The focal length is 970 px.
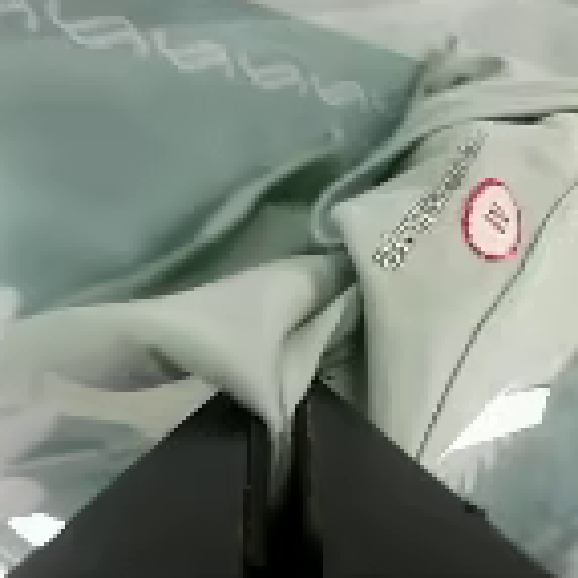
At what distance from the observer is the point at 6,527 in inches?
10.56

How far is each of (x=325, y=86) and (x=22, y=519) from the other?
0.168m

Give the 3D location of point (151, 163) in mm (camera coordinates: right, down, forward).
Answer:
(-39, -36, 276)

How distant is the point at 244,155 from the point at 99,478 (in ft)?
0.355

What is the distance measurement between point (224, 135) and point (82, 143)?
53mm

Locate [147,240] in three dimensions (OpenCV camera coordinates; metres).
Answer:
(-0.041, -0.014, 0.283)

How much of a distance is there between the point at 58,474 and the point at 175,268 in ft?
0.222

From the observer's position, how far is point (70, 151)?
254mm

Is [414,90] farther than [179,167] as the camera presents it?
Yes

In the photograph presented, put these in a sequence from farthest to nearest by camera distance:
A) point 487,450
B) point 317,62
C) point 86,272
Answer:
point 487,450 → point 317,62 → point 86,272

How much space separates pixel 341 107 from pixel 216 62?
0.211 feet

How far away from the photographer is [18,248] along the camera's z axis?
0.248m

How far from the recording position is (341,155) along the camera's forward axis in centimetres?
33.7

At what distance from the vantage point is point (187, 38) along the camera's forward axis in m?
0.275

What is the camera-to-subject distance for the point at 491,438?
19.69 inches

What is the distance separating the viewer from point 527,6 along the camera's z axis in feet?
1.379

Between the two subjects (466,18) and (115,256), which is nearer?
(115,256)

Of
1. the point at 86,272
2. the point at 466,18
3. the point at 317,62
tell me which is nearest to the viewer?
the point at 86,272

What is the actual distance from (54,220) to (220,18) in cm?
7.9

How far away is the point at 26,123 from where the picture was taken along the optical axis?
241 millimetres

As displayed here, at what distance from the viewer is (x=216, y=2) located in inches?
11.04

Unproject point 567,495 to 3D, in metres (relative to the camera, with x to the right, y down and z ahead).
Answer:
(0.174, 0.129, 0.611)
